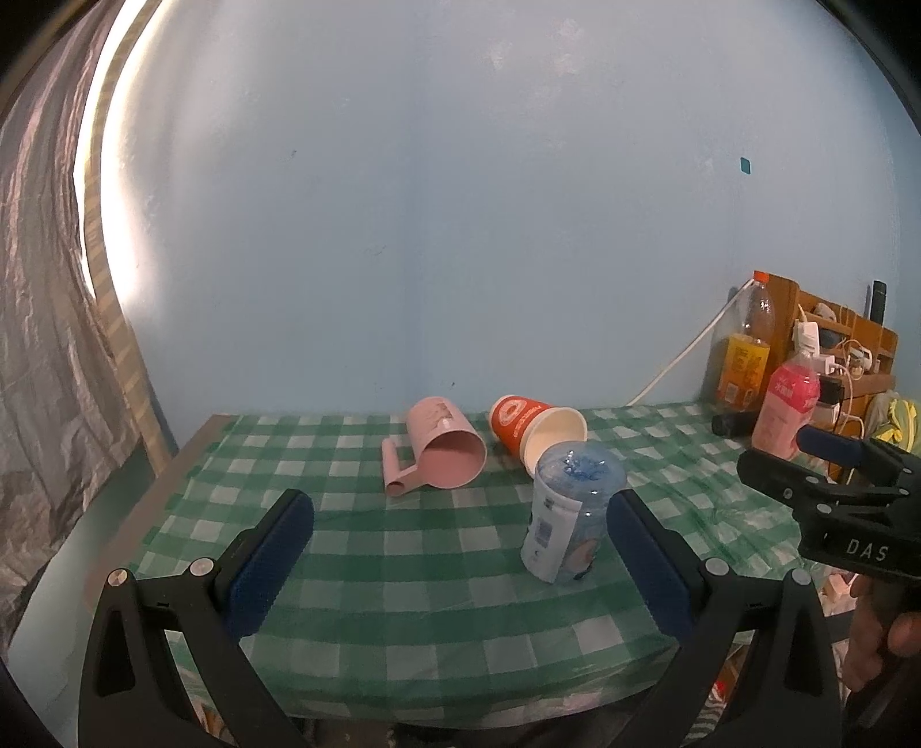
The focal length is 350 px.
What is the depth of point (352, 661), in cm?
17.7
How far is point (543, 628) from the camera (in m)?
0.212
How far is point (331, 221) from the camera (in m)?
0.398
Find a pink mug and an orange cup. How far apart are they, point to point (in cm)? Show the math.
Pink mug: at (449, 450), depth ~ 38.2 cm
Orange cup: at (525, 424), depth ~ 36.8 cm
Gap in the image plane ~ 8.6 cm
Depth gap = 38.2 - 36.8 = 1.4 cm
Distance = sqrt(gap in the image plane**2 + depth gap**2) = sqrt(8.6**2 + 1.4**2) = 8.7 cm
